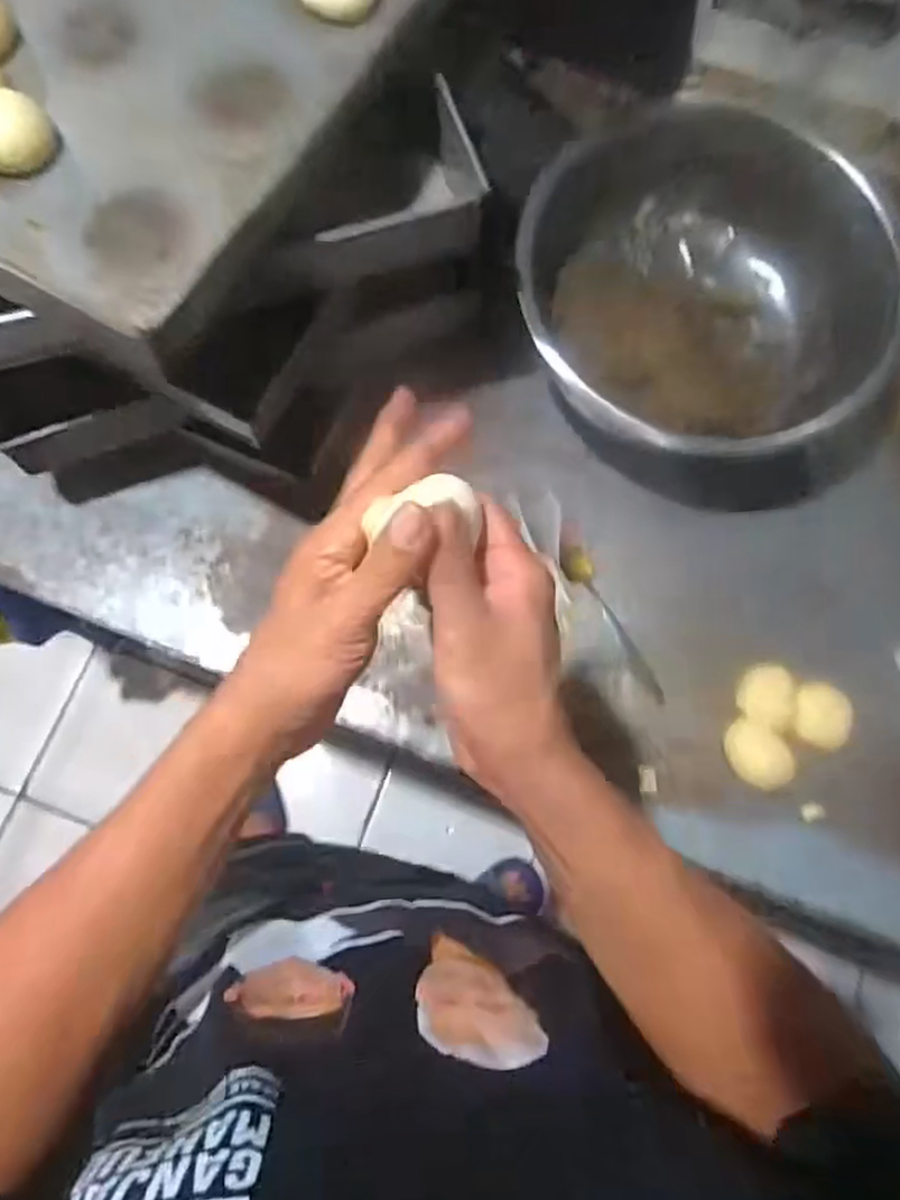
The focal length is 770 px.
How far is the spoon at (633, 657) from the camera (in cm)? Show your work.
Opposite edges: (566, 541), (656, 702)
Physical size across the line of sight ≈ 17.8 cm
Apparent size = sqrt((656 - 566)^2 + (702 - 541)^2) = 184 px
Depth = focal length * physical size / apparent size = 770 * 17.8 / 184 = 74.5 cm
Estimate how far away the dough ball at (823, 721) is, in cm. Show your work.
Opposite edges: (823, 682), (823, 752)
Physical size across the line of sight ≈ 6.5 cm
Apparent size = 752 - 682 = 70 px
Depth = focal length * physical size / apparent size = 770 * 6.5 / 70 = 71.5 cm
